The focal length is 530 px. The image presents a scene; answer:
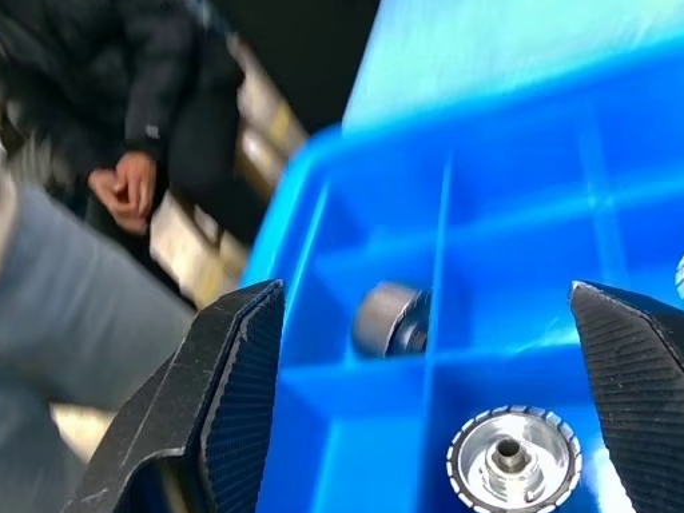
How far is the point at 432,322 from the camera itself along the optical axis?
17.9cm

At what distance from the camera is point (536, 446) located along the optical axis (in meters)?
0.145

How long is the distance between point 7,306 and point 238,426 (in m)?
0.554

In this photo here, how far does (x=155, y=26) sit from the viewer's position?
0.939 meters

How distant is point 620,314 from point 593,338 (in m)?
0.012

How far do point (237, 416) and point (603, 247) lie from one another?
5.56 inches

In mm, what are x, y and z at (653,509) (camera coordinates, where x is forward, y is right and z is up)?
(73, 45, -37)

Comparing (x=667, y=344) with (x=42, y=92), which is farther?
(x=42, y=92)

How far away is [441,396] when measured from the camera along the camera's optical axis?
0.167m

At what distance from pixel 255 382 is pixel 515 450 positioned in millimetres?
95

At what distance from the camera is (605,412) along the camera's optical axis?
0.292 feet

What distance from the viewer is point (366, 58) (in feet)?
1.441

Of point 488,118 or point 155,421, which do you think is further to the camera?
point 488,118

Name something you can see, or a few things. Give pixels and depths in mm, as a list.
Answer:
- small shiny metal roller (512,460): 141 mm

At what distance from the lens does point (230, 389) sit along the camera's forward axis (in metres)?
0.071

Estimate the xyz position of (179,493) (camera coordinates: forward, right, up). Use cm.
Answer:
(6.3, -1.9, -2.8)

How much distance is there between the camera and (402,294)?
0.200 meters

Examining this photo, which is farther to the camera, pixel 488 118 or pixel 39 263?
pixel 39 263
